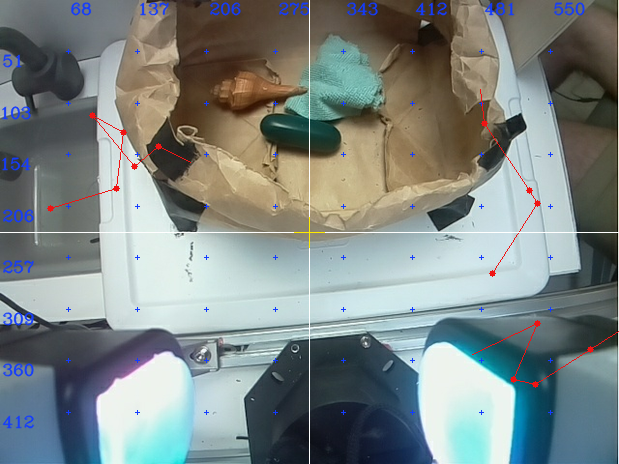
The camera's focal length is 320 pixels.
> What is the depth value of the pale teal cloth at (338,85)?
approximately 273 mm
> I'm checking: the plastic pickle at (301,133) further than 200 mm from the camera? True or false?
true
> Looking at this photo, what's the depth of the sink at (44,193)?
approximately 366 mm
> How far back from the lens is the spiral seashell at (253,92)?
approximately 280 mm
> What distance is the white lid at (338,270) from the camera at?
approximately 286 mm
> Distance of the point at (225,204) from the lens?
approximately 183 mm
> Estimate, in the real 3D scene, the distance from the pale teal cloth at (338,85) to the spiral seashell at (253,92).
approximately 74 mm
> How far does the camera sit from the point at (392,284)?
approximately 284 mm
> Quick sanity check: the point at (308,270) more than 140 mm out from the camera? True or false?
true
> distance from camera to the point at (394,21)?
approximately 288 mm
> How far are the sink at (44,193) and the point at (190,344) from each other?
approximately 270 mm
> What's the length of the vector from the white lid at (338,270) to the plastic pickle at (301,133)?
approximately 124 mm
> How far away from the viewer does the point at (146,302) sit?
approximately 289 mm
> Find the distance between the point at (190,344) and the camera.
approximately 279 mm
